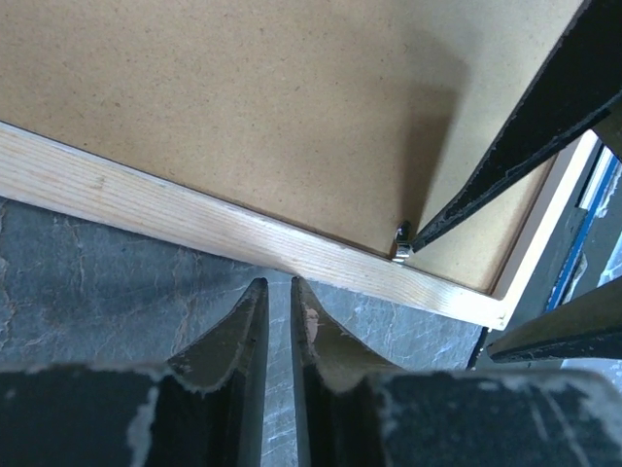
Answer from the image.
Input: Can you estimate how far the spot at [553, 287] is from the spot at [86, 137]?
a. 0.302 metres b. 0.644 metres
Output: a.
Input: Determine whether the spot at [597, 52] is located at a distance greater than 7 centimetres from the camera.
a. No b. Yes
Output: b.
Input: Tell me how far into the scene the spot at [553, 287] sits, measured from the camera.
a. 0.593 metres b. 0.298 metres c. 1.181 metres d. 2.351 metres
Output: b.
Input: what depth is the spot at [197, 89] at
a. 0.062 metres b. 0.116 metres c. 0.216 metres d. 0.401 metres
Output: b.
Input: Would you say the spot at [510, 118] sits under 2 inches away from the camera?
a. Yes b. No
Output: b.
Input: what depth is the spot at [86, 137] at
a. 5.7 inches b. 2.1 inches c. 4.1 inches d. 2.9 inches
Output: c.
